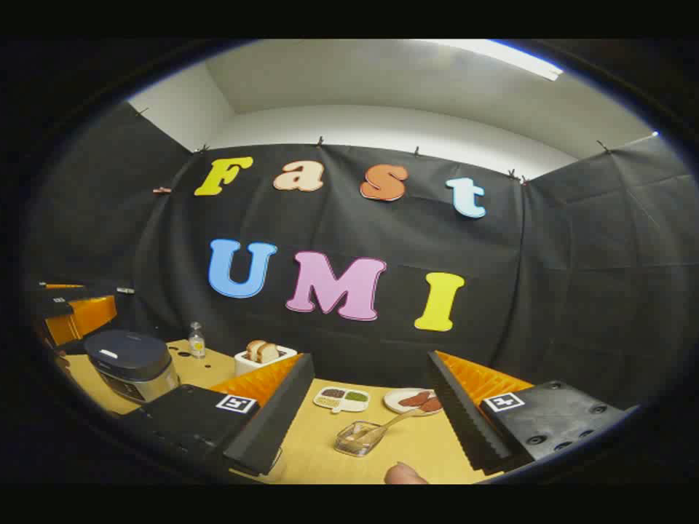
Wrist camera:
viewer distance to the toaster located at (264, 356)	540 millimeters
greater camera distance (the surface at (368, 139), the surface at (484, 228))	the surface at (368, 139)
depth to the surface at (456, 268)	799 millimeters
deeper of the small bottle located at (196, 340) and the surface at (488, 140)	the surface at (488, 140)
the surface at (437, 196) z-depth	846 millimeters
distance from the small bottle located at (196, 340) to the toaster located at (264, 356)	410 millimeters
